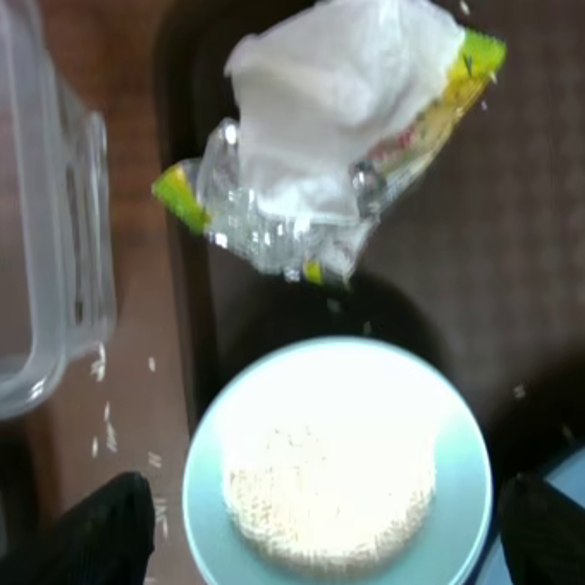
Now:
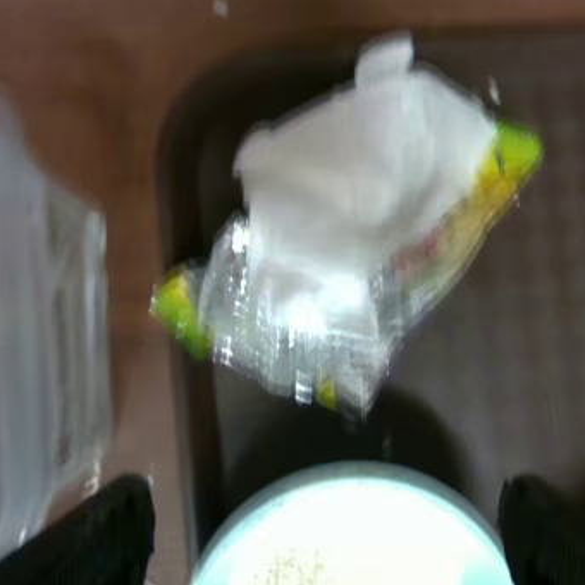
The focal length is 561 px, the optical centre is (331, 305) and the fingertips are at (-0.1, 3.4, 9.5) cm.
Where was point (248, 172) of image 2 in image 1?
[238, 71]
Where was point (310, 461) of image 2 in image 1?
[297, 337]
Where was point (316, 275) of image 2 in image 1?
[302, 165]
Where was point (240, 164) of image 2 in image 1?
[230, 64]
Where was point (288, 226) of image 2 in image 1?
[276, 120]
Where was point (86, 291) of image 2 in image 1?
[92, 180]
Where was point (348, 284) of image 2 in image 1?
[330, 173]
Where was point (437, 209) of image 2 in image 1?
[411, 107]
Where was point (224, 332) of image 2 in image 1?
[219, 218]
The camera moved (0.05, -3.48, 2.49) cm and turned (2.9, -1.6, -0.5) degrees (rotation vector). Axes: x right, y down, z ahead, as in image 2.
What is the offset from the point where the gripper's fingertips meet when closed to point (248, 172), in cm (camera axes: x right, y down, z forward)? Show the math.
Match in image 1: (238, 71)
Lens distortion: small
Corrected for the turn = (238, 71) rotated by (-2.9, 1.6, 0.5) degrees = (258, 104)
Disparity in y = 104 - 172 = -68 px
Pixels from centre = 104 - 305 = -201 px
Depth = (focal length × move down - pixels from centre × move ahead) / disparity = (561 × (-3.48) - (-201) × 2.49) / (-68) = (-1952.28 - (-500.49)) / (-68) = -1451.79 / (-68) = 21.3 cm
Right of the camera = (x - centre x) × depth / focal length = (248 - 331) × 21.3 / 561 = -3.2 cm
Down from the camera = (y - centre y) × depth / focal length = (172 - 305) × 21.3 / 561 = -5.0 cm
From the fingertips = (right, down, depth) - fingertips = (-3.2, -5.0, 21.3) - (-0.1, 3.4, 9.5) = (-3.1, -8.4, 11.8) cm
Is that point where the fingertips would close? no
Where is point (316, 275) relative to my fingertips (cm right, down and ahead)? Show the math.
Match in image 1: (302, 165)
Lens distortion: small
Corrected for the turn = (302, 165) rotated by (-2.9, 1.6, 0.5) degrees = (319, 195)
Disparity in y = 195 - 275 = -80 px
Pixels from centre = 195 - 305 = -110 px
Depth = (focal length × move down - pixels from centre × move ahead) / disparity = (561 × (-3.48) - (-110) × 2.49) / (-80) = (-1952.28 - (-273.9)) / (-80) = -1678.38 / (-80) = 21.0 cm
Right of the camera = (x - centre x) × depth / focal length = (316 - 331) × 21.0 / 561 = -0.6 cm
Down from the camera = (y - centre y) × depth / focal length = (275 - 305) × 21.0 / 561 = -1.1 cm
From the fingertips = (right, down, depth) - fingertips = (-0.6, -1.1, 21.0) - (-0.1, 3.4, 9.5) = (-0.5, -4.5, 11.5) cm
Is that point where the fingertips would close? no
